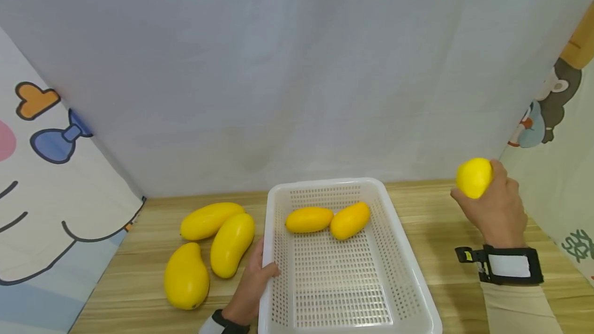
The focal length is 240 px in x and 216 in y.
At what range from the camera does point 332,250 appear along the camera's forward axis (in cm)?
54.1

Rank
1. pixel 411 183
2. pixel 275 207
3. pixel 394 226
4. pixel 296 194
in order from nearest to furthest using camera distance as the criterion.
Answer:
pixel 394 226, pixel 275 207, pixel 296 194, pixel 411 183

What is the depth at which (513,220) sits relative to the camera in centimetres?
36.7

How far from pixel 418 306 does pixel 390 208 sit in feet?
0.625

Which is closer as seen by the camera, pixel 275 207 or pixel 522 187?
pixel 275 207

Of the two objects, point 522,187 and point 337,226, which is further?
point 522,187

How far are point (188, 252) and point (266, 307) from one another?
0.804 feet

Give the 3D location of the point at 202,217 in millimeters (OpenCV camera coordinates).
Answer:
(-227, 134, 577)

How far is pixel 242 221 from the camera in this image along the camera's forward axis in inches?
22.17

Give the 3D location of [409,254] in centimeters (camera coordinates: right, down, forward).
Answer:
(19.9, 17.3, 42.1)

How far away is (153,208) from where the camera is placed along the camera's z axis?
683 millimetres

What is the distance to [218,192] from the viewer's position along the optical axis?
68.2cm

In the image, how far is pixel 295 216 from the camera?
0.569 metres

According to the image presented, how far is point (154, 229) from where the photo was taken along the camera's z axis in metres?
0.647

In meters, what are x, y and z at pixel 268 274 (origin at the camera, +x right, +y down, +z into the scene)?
(-0.047, 0.199, 0.400)

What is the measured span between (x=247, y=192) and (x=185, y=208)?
185mm

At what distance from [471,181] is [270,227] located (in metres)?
0.398

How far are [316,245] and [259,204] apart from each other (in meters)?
0.210

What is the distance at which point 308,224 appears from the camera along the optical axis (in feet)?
1.839

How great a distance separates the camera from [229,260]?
51.1 centimetres

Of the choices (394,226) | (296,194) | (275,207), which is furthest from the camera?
(296,194)

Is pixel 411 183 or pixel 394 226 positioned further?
pixel 411 183

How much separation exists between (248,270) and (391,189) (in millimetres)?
453
